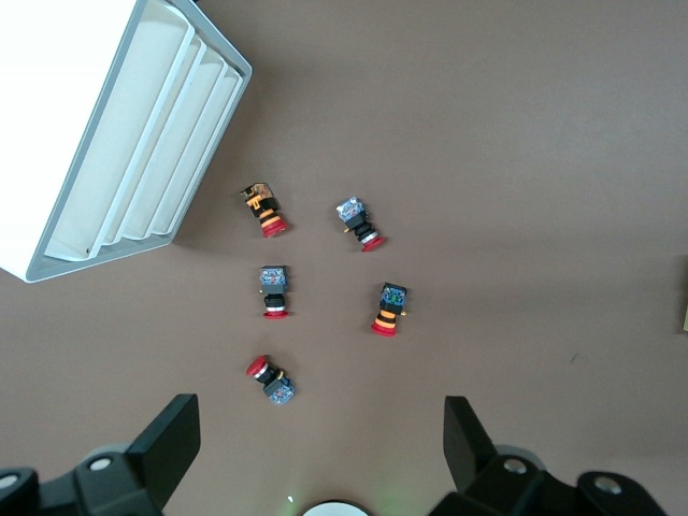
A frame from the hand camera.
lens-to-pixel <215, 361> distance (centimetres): 67
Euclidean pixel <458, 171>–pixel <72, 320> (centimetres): 65
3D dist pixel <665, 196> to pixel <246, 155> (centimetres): 62
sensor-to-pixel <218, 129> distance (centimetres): 59
